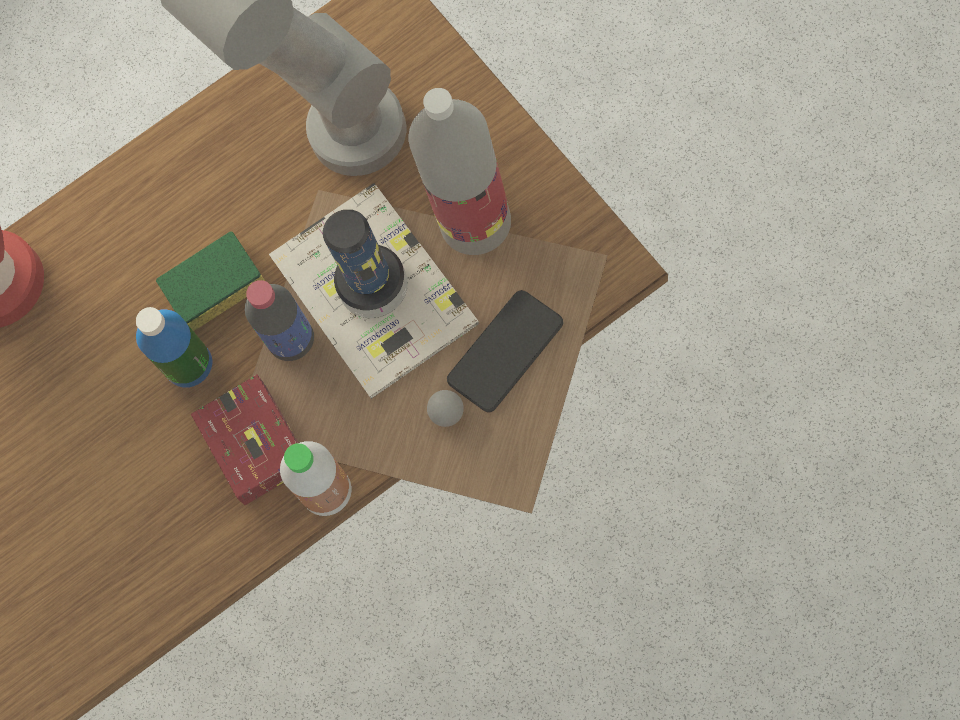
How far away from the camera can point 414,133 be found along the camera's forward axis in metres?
1.778

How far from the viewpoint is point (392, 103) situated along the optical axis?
2.041 metres

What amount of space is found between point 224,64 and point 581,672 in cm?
131.1

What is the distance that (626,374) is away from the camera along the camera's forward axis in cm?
276.9

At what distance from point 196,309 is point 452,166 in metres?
0.405

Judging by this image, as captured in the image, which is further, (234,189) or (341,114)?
(234,189)

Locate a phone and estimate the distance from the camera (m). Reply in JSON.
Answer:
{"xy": [505, 351], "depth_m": 1.940}

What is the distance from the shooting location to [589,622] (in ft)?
8.657

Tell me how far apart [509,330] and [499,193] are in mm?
165

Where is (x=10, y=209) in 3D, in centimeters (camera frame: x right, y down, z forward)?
(-86.5, -27.7, 302.5)

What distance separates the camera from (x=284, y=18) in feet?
5.521

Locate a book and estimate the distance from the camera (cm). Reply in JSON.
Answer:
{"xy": [389, 334], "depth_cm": 196.4}

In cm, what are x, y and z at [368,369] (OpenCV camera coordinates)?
(-13.3, 1.1, 195.3)

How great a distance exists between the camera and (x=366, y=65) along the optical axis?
1873 mm

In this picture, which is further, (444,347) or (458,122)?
(444,347)

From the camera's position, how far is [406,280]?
1.970 metres

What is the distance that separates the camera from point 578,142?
2.924 m

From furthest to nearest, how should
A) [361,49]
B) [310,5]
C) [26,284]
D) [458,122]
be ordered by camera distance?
[310,5] > [26,284] > [361,49] > [458,122]

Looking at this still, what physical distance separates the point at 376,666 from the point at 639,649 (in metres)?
0.425
